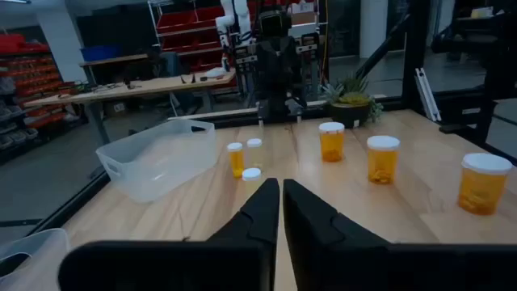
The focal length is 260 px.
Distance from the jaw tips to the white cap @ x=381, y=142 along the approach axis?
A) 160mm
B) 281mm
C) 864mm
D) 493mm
B
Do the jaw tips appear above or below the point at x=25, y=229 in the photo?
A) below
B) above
B
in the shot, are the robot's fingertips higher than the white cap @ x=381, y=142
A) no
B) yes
A
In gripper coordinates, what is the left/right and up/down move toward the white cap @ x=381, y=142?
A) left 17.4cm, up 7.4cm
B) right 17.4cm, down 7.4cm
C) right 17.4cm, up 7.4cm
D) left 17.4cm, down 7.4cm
B
